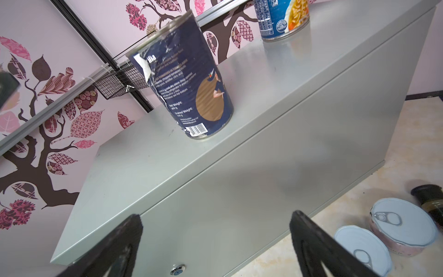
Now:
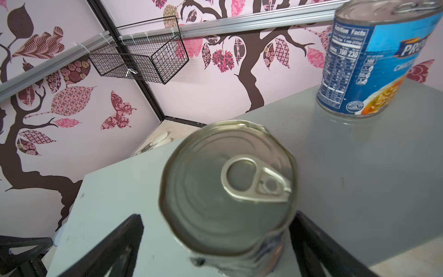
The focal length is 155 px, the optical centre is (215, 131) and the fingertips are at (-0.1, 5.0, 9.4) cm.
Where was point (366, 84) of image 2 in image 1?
[278, 3]
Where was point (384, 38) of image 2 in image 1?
out of view
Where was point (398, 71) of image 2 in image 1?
out of view
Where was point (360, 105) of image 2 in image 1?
[284, 22]
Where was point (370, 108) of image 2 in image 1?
[292, 23]
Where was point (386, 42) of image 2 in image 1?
out of view
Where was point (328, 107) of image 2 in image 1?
[268, 37]
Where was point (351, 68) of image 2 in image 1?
out of view
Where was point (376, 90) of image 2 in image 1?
[287, 5]
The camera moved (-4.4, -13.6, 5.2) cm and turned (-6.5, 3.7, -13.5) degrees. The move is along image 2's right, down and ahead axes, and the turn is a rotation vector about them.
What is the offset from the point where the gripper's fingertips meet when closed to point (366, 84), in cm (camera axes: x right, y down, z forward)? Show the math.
Same point in image 1: (278, 3)
Lens distortion: small, but non-square pixels can throw off triangulation
Depth by eye ≈ 17.6 cm
Right of the camera ≈ 17.2 cm
Down from the camera ≈ -5.0 cm
From the fingertips = (right, down, depth) - fingertips = (17.2, -5.0, 17.6) - (-0.1, 5.0, 9.4) = (17.3, -10.0, 8.2) cm
Is that point where the fingertips would close? no
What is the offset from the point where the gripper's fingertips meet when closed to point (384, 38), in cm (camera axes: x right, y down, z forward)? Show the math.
Same point in image 1: out of view, so can't triangulate
Depth by eye ≈ 14.5 cm
Right of the camera ≈ 15.8 cm
Down from the camera ≈ -8.1 cm
From the fingertips = (right, down, depth) - fingertips = (15.8, -8.1, 14.5) - (-0.1, 5.0, 9.4) = (15.9, -13.1, 5.1) cm
Is that point where the fingertips would close? no
